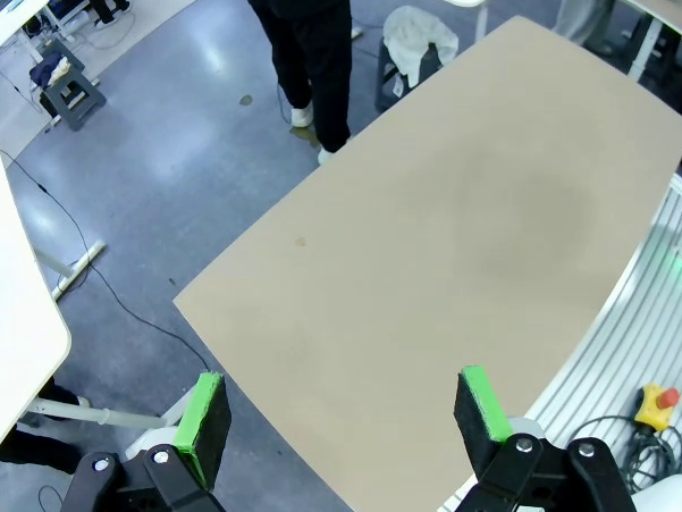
Input: 10 feet: is the point at (178, 228) farther than that from the camera? Write 1 for yes and 0 for no.
Output: 0
Input: What's the depth of the beige table at pixel (457, 236) in this frame in feet?
Output: 2.4 feet.
Input: Does the camera see the point at (619, 380) from a shorter distance than the point at (226, 160)? Write 1 for yes and 0 for no.
Output: 1
Input: Figure out whether the point at (528, 110) or the point at (359, 283) is nearer the camera.
Output: The point at (359, 283).
Input: Let me know the depth of the point at (178, 7). Give it in feet.
Output: 9.8 feet.
